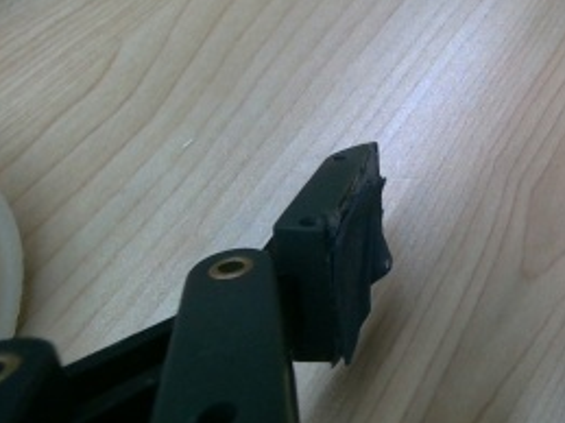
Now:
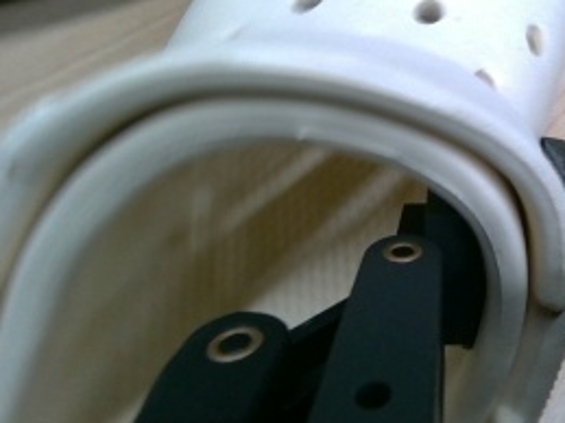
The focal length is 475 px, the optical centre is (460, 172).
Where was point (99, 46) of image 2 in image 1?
out of view
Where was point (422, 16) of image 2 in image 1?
out of view
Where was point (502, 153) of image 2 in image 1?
out of view
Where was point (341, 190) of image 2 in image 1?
out of view
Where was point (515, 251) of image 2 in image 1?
out of view
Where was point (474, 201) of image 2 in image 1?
out of view
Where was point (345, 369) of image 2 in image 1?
on the gripper
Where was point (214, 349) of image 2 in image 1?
on the gripper
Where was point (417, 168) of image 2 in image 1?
out of view
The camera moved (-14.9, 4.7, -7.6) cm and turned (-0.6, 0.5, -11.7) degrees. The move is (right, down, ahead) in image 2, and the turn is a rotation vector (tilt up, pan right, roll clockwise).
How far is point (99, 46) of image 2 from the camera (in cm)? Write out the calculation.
Match in image 1: out of view, so can't triangulate
Depth by eye ≈ 15.3 cm
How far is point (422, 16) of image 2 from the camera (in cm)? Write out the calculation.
Match in image 1: out of view, so can't triangulate
Depth by eye ≈ 10.0 cm
